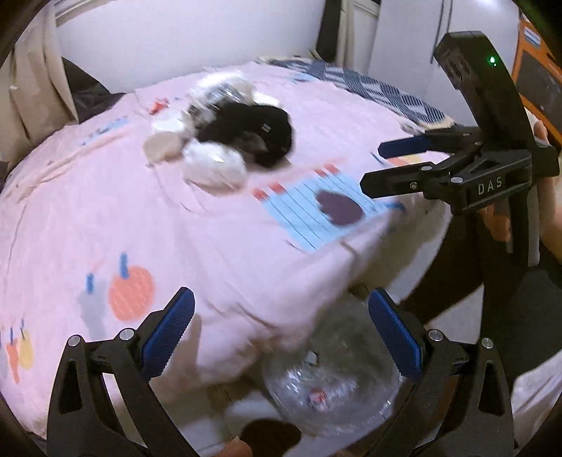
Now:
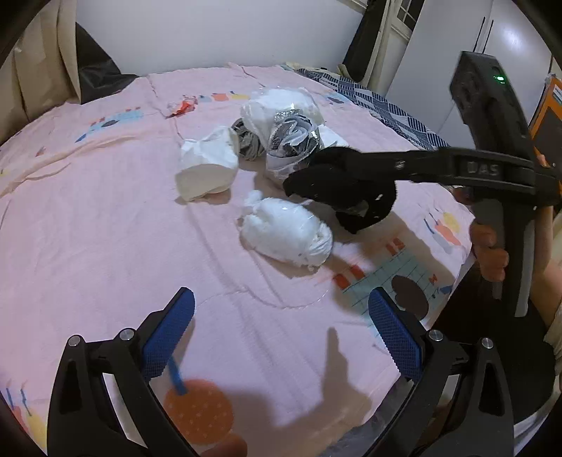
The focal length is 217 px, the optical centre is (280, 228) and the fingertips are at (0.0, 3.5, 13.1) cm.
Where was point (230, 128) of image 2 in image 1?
[184, 111]
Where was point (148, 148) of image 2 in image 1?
[132, 139]
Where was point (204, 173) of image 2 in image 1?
[160, 140]
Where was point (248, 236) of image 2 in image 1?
[186, 172]
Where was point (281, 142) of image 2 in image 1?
[210, 106]
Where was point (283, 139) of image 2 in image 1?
[209, 102]
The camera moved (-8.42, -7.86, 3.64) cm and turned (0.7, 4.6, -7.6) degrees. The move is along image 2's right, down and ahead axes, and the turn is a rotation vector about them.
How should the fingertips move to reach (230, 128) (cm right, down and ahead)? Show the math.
Match in image 1: (184, 111)
Lens distortion: too large to triangulate
Depth by eye ≈ 21.5 cm
Right of the camera ≈ -5.4 cm
Down from the camera ≈ -10.9 cm
Offset = (right, down, depth) - fingertips = (-5.4, -10.9, 21.5) - (0.0, 3.5, 13.1) = (-5.4, -14.4, 8.4) cm
Would the fingertips close on that exact spot? no
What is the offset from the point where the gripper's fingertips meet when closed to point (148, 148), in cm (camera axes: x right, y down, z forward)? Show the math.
Match in image 1: (132, 139)
Lens distortion: too large to triangulate
Depth by eye ≈ 23.4 cm
Right of the camera ≈ -17.4 cm
Down from the camera ≈ -10.6 cm
Offset = (right, down, depth) - fingertips = (-17.4, -10.6, 23.4) - (0.0, 3.5, 13.1) = (-17.4, -14.1, 10.3) cm
Would the fingertips close on that exact spot? no
